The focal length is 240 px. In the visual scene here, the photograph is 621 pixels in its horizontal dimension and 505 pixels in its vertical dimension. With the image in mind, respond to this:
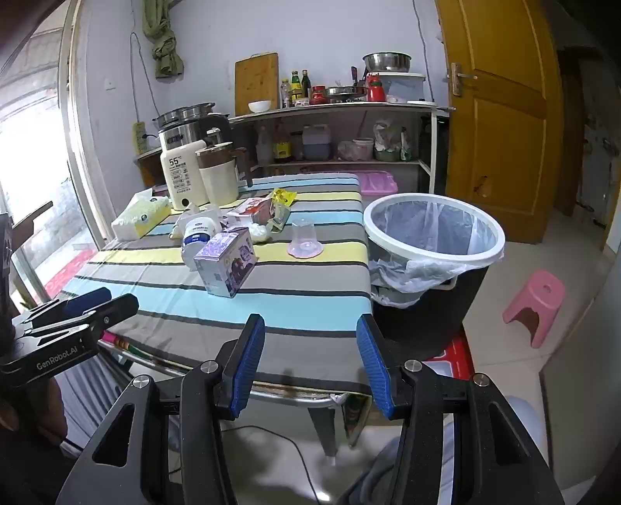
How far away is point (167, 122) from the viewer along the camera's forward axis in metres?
1.255

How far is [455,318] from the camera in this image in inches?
13.62

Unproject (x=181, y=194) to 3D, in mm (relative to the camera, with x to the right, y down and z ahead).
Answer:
(-312, -165, 513)

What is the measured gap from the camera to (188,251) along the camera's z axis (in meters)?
0.278

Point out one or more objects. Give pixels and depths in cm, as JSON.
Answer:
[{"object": "lined bin", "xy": [435, 237], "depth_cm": 45.1}]

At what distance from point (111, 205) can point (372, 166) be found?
5.327 feet

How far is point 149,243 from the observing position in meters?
0.404

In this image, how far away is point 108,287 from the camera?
29.1cm

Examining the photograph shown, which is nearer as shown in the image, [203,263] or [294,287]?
[203,263]

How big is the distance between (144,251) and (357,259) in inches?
15.11

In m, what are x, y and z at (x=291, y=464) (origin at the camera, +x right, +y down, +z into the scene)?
(-0.043, 0.520, 0.445)

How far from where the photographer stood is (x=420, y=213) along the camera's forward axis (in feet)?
1.460

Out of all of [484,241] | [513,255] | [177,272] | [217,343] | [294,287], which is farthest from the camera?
[513,255]

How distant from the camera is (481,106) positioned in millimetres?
762

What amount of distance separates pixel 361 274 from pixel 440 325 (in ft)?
0.684

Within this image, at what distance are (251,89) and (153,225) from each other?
1264 mm

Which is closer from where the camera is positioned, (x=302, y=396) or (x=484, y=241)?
(x=302, y=396)

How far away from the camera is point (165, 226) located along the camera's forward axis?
464 millimetres
